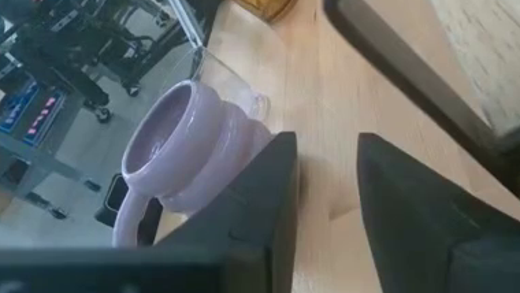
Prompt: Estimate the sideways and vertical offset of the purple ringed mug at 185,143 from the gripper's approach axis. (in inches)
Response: left 3 inches and down 3 inches

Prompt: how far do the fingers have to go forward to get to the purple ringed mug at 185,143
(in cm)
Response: 15 centimeters

